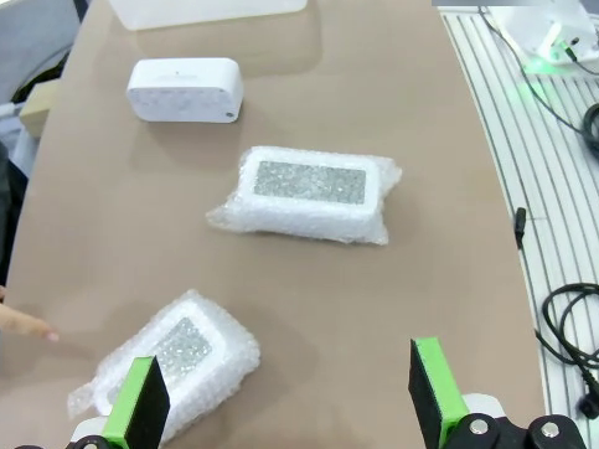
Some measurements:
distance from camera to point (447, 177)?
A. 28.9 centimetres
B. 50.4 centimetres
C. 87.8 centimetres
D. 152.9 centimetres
B. 50.4 centimetres
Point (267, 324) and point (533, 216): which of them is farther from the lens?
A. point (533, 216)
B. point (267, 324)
A. point (533, 216)
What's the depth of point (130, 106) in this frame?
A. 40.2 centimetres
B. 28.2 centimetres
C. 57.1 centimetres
C. 57.1 centimetres
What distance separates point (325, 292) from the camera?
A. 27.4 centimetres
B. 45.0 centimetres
B. 45.0 centimetres
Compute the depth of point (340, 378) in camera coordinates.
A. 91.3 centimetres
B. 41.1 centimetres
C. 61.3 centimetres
B. 41.1 centimetres
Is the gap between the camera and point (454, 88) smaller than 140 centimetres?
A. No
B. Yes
B. Yes
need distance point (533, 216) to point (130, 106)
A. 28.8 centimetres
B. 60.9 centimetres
B. 60.9 centimetres
